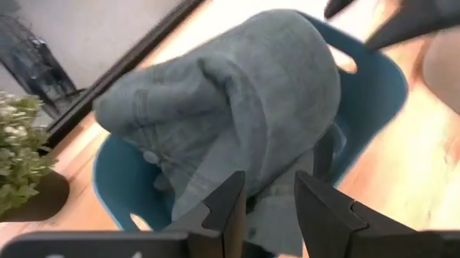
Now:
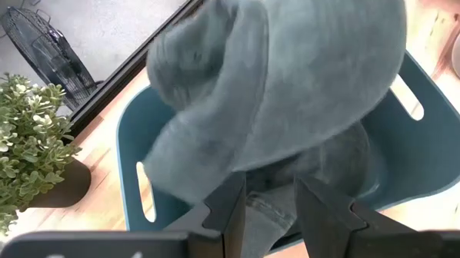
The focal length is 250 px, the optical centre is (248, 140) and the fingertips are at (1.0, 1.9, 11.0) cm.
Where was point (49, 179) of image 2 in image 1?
[22, 192]
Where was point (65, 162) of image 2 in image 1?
[40, 174]
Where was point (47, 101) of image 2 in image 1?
[22, 112]
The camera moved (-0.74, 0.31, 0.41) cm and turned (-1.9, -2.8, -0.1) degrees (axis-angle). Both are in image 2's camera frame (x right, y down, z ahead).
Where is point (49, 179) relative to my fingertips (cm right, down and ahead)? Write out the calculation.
Same point in image 1: (22, 192)
Lens distortion: small
With the camera's turn undone = (22, 192) rotated by (1.9, 2.8, 0.1) degrees = (44, 181)
Parallax in x = 44 - 49 = -5 px, too small to triangulate
Depth ~ 23.3 cm
Right of the camera ~ -18.8 cm
Down from the camera ~ 3.7 cm
From the fingertips = (right, down, depth) - fingertips = (-18.8, 3.7, 23.3) - (1.0, 1.9, 11.0) = (-19.8, 1.8, 12.3) cm
Is that point where the fingertips would close? no
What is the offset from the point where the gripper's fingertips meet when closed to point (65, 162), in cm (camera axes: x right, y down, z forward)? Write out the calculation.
Same point in image 1: (40, 174)
Lens distortion: small
With the camera's turn undone = (40, 174) rotated by (1.9, 2.8, 0.1) degrees = (61, 164)
Parallax in x = 61 - 65 = -4 px, too small to triangulate
Depth ~ 24.2 cm
Right of the camera ~ -18.0 cm
Down from the camera ~ 2.2 cm
From the fingertips = (right, down, depth) - fingertips = (-18.0, 2.2, 24.2) - (1.0, 1.9, 11.0) = (-19.0, 0.3, 13.2) cm
Is that point where the fingertips would close? no
